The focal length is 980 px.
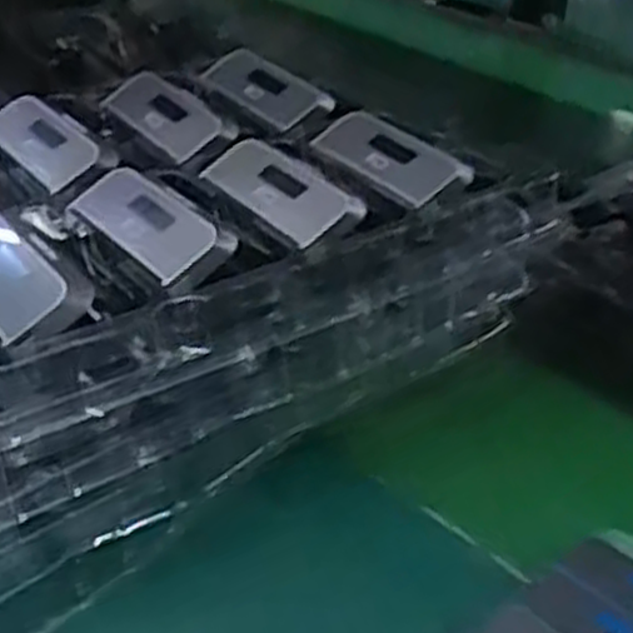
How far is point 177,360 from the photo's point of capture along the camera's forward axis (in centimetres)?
33.2

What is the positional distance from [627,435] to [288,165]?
0.738 ft

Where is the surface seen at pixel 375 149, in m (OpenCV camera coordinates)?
(0.026, -0.072, 0.428)

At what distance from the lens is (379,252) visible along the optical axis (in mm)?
382

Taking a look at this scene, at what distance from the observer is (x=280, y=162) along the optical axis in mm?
403

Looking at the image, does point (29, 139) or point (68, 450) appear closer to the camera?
point (68, 450)

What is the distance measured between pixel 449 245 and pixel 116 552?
17.8cm

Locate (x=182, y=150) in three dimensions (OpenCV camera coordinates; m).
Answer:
(-0.059, -0.073, 0.431)

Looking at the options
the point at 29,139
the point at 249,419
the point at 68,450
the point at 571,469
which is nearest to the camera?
the point at 68,450

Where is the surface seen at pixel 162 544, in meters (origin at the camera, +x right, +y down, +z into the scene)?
(-0.060, 0.089, 0.380)

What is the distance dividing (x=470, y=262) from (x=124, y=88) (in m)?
0.193

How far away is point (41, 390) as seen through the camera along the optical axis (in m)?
0.317

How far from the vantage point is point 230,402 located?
36.2cm

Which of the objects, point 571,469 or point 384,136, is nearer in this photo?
point 384,136

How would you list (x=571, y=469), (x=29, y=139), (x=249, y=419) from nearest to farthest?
(x=249, y=419)
(x=29, y=139)
(x=571, y=469)

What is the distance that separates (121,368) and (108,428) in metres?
0.026

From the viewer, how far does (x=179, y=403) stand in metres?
0.353

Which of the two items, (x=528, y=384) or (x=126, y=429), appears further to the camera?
(x=528, y=384)

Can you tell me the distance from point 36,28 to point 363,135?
9.12 inches

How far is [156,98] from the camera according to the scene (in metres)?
0.460

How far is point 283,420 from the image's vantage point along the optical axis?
1.276 feet

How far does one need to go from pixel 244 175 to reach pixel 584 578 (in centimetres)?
20.4

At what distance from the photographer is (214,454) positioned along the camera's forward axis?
1.235ft
